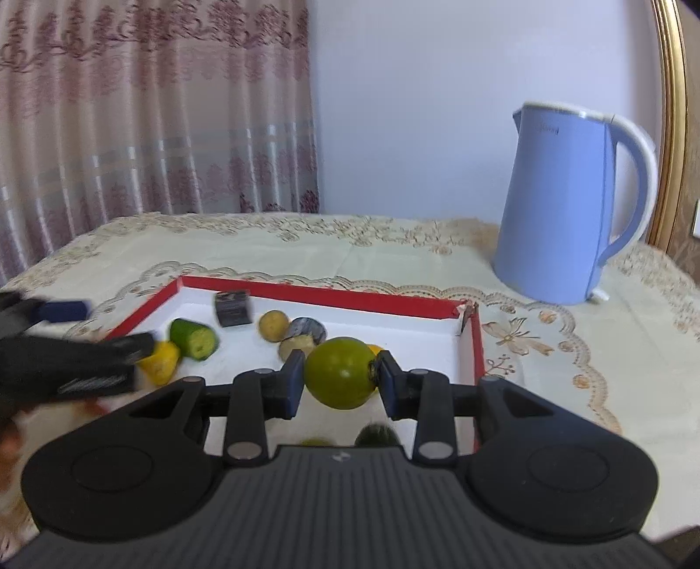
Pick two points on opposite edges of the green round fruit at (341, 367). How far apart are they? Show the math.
Physical size ≈ 3.1 cm
Endpoints: (335, 409), (346, 336)
Apparent size = √((346 - 335)² + (409 - 336)²) = 74 px
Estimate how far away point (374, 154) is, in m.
1.158
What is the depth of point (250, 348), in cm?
28.6
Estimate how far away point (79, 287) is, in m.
0.405
